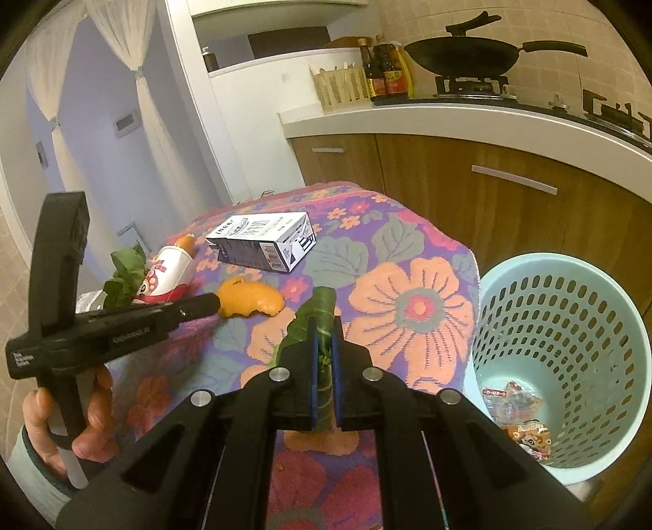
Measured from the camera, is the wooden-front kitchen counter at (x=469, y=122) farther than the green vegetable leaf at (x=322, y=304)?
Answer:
yes
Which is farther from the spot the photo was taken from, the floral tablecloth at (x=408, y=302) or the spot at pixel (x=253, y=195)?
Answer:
the spot at pixel (x=253, y=195)
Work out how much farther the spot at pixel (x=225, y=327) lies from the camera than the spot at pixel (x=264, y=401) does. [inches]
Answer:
about 5.8 in
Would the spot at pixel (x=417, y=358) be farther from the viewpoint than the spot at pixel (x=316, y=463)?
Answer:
yes
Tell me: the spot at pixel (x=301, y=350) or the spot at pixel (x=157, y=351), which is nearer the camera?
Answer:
the spot at pixel (x=301, y=350)
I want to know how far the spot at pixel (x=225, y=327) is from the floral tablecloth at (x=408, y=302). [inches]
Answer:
about 6.2 in
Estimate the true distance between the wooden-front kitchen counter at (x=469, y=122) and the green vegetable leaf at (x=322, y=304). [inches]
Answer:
about 13.5 in
